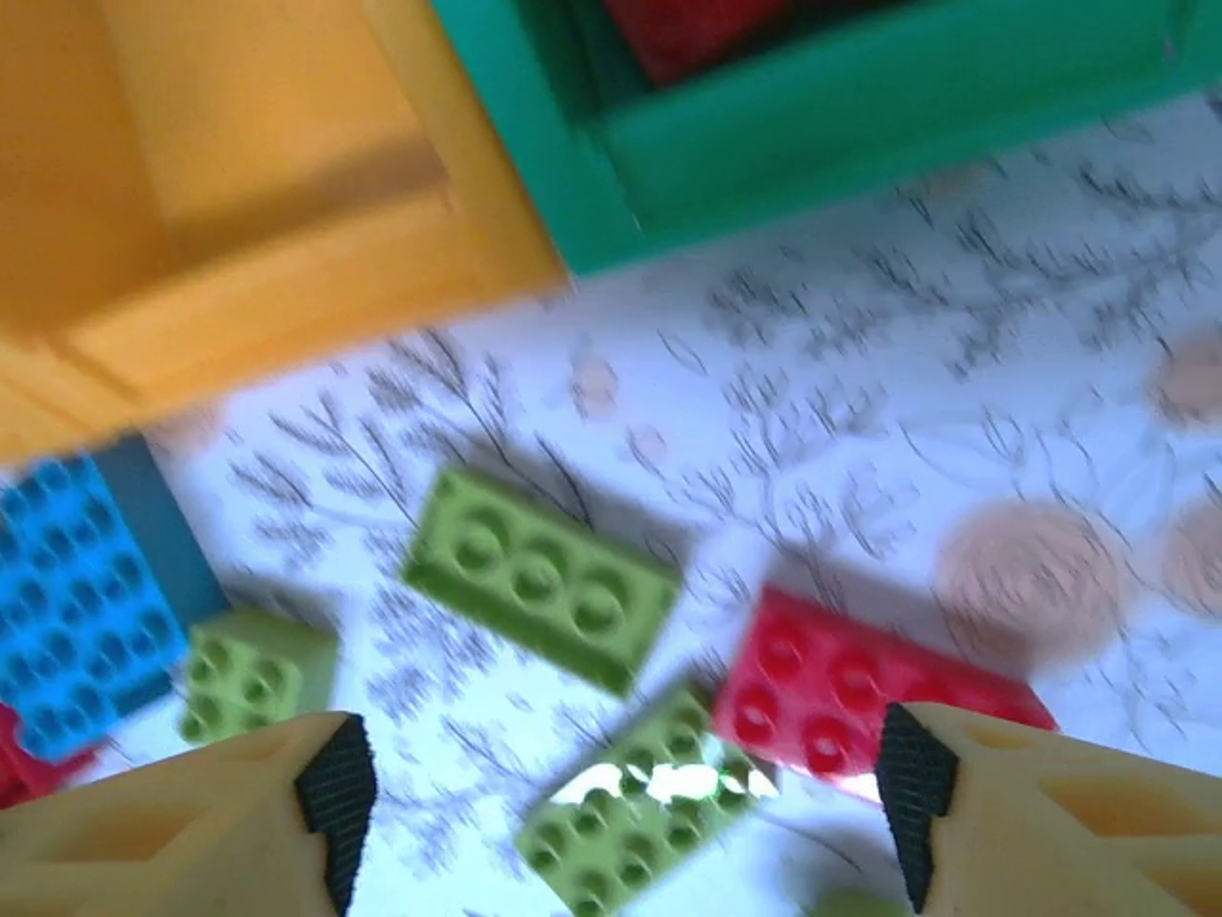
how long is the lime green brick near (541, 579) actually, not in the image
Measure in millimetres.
63
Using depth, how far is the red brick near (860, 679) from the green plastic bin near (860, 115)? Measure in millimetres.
107
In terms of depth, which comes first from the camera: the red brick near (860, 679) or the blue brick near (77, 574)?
red brick
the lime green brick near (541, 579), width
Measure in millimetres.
32
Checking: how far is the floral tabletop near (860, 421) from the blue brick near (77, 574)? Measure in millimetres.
203
